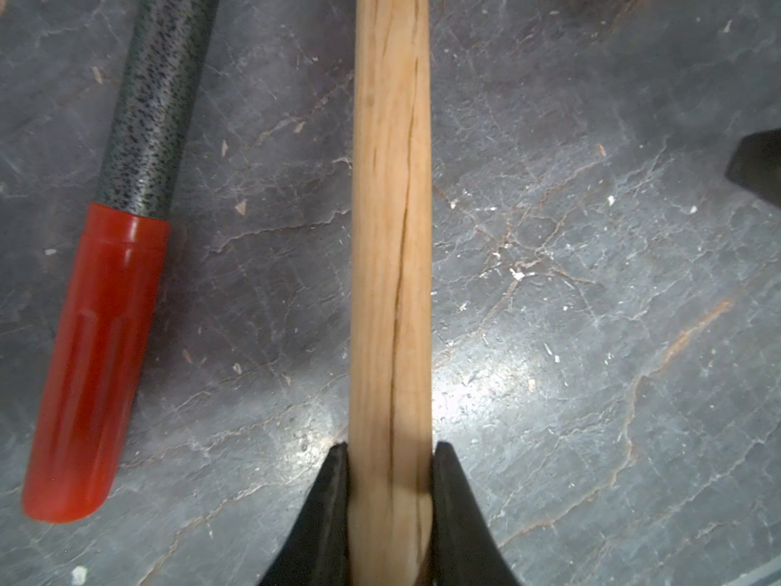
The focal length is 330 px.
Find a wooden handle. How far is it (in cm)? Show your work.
Location: (391, 310)
Opposite edges: (352, 293), (430, 292)
Size in the image = √((430 - 352)² + (293 - 292)²) = 78 px
Actual size ≈ 2.2 cm
Distance = focal length × actual size / size in the image = 330 × 2.2 / 78 = 9.3 cm
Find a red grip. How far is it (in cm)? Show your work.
Location: (104, 324)
Opposite edges: (59, 522), (129, 214)
Size in the image = √((129 - 59)² + (522 - 214)²) = 316 px
Actual size ≈ 11.0 cm
Distance = focal length × actual size / size in the image = 330 × 11.0 / 316 = 11.5 cm
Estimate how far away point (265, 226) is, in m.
0.147
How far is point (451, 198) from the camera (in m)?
0.160
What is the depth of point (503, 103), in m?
0.161
